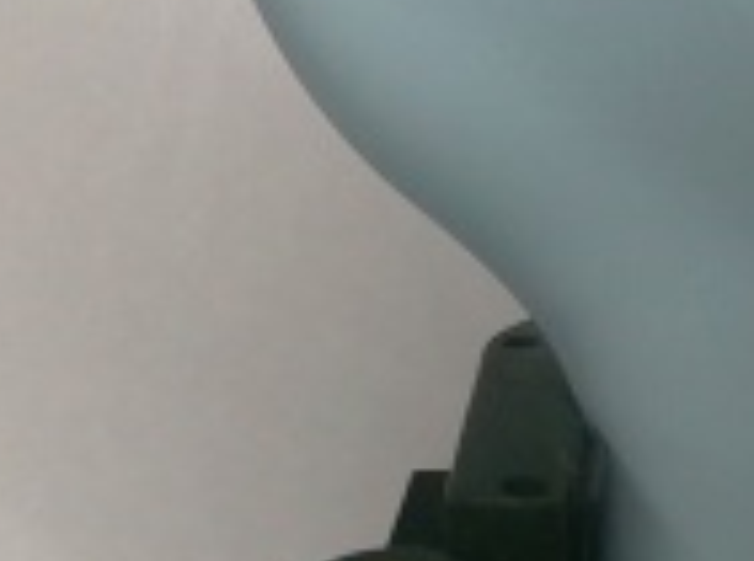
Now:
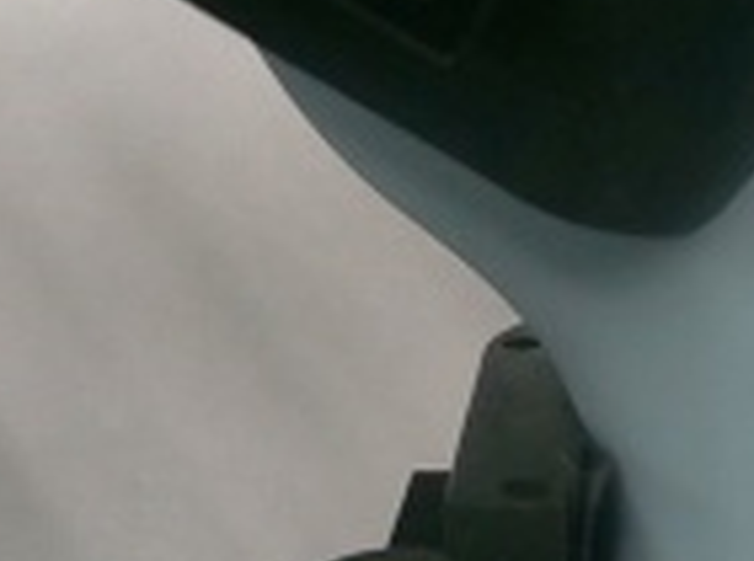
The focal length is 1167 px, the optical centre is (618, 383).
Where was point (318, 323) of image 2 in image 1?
out of view
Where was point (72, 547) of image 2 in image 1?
out of view
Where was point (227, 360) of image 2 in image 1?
out of view
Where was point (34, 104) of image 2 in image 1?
out of view
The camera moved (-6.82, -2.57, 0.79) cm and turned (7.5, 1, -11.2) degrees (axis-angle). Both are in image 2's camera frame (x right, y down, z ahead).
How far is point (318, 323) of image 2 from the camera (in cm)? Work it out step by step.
Same point in image 1: out of view, so can't triangulate
Depth by eye: about 19.8 cm
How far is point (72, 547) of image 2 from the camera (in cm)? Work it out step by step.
Same point in image 1: out of view, so can't triangulate
Depth by eye: about 17.5 cm
